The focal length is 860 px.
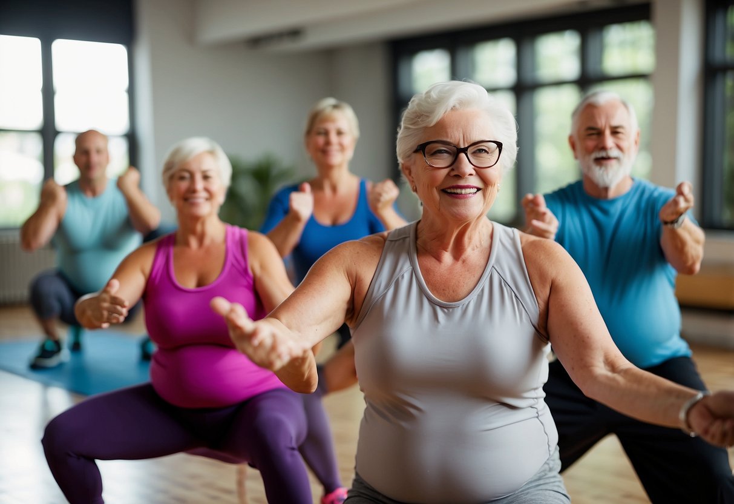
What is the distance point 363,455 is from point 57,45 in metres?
8.13

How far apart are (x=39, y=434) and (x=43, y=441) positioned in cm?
197

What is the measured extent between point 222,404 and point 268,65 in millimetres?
8247

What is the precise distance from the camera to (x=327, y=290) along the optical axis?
1.62 m

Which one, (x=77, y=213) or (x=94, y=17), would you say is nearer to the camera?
(x=77, y=213)

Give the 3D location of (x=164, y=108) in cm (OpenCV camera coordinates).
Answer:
(-217, -153, 926)

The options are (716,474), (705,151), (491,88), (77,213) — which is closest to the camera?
(716,474)

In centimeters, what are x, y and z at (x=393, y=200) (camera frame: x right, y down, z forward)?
(10, -19, 317)

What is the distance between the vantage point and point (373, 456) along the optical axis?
1.66m

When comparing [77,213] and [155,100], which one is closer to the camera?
[77,213]

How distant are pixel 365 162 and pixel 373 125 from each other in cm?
43

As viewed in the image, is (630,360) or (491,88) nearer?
(630,360)

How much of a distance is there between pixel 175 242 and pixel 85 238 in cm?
286

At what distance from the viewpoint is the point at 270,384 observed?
2396 mm

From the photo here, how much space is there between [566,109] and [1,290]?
5748 millimetres

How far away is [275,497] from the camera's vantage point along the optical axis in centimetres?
211

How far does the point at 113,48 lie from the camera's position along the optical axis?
916cm

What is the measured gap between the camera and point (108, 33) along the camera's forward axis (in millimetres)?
8953

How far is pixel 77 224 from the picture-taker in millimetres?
5062

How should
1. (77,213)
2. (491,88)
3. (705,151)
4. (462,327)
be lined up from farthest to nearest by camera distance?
(491,88), (705,151), (77,213), (462,327)

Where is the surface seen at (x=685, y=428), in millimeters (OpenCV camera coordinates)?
(480, 266, 1301)

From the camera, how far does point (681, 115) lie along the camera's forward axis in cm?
647

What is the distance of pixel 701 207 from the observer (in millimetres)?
6848
